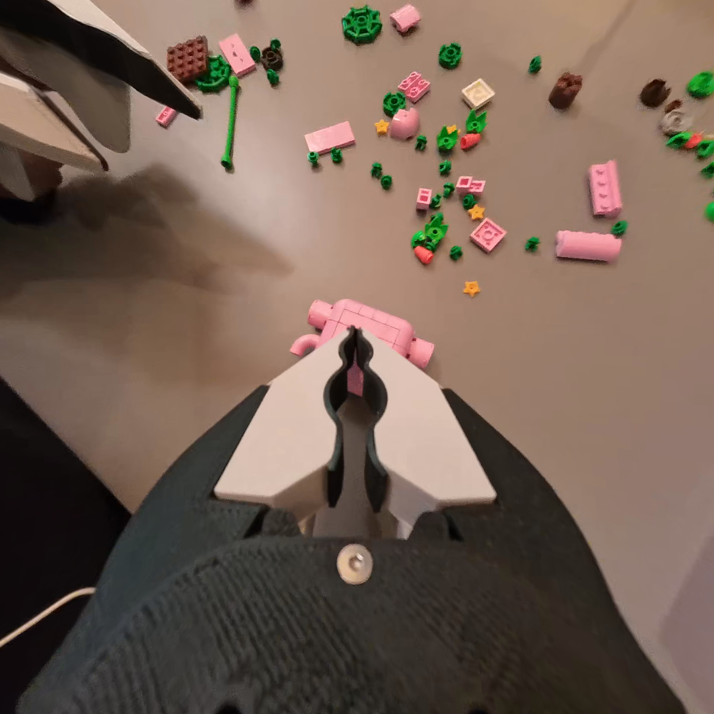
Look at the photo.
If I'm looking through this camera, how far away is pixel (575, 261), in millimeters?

187

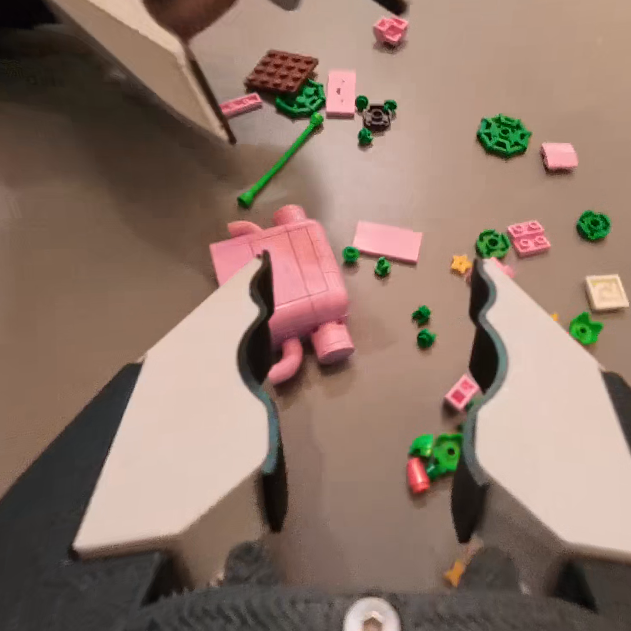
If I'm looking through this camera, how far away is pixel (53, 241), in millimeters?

241

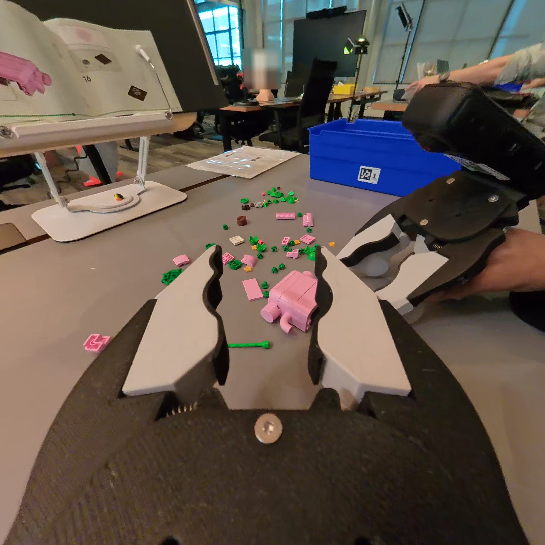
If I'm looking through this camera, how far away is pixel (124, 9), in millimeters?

317

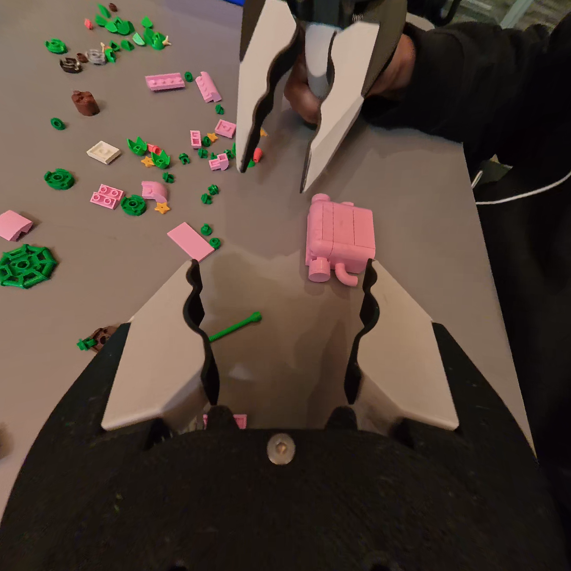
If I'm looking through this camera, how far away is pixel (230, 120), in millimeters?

236

